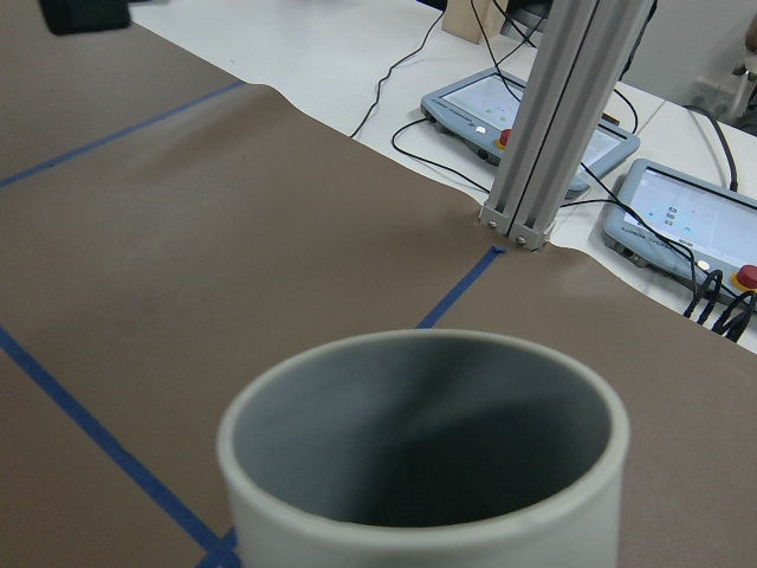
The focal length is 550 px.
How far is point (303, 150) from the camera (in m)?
0.613
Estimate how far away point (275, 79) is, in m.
0.930
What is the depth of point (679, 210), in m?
0.754
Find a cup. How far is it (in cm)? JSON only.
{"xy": [414, 449], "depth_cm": 15.6}
